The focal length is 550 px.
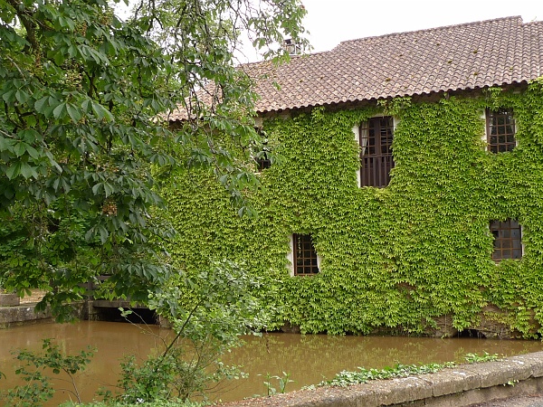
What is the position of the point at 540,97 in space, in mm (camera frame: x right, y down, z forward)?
(5561, -2197, 11218)

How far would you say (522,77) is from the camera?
11.2 m

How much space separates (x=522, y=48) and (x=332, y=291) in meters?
7.35

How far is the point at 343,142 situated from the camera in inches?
508

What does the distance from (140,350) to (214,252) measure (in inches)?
125

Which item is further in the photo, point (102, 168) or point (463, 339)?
point (463, 339)

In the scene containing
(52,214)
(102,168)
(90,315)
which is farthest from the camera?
(90,315)

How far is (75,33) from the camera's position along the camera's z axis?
156 inches

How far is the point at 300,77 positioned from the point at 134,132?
11.1 meters

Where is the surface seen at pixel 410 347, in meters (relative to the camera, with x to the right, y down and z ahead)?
(2.83, 2.94, 11.19)

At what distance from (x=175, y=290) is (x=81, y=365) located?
1.99 metres

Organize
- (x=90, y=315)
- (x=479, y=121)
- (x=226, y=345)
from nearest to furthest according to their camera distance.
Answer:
1. (x=226, y=345)
2. (x=479, y=121)
3. (x=90, y=315)

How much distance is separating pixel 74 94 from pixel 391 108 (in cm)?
991

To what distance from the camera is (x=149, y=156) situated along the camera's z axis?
15.2 ft

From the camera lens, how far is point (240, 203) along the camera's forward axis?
5.22 metres

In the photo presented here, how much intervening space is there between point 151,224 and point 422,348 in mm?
7631

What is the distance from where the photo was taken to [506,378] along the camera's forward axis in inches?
194

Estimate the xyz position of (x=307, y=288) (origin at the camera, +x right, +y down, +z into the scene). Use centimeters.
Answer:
(86, 204, 1320)

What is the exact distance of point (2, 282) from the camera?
588 cm

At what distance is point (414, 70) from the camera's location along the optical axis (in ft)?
43.8

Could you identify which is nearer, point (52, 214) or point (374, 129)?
point (52, 214)

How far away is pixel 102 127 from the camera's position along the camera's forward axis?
4157mm

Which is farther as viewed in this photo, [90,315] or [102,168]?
[90,315]
